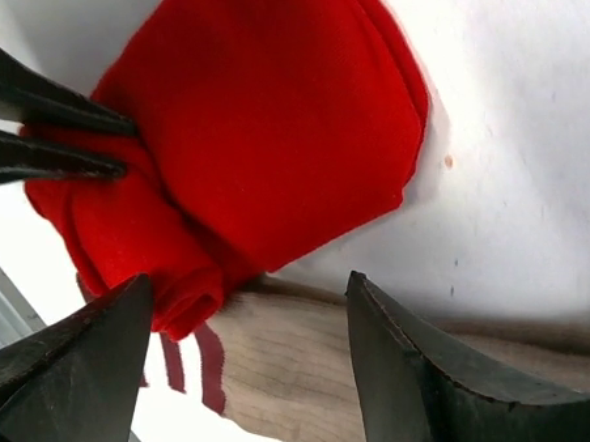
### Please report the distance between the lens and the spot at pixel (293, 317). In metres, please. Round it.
0.17

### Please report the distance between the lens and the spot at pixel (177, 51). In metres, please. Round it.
0.14

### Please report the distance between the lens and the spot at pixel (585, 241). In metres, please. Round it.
0.12

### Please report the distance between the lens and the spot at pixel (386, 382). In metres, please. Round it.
0.10

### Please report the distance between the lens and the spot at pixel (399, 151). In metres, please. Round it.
0.12

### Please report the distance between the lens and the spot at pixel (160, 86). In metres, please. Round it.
0.15

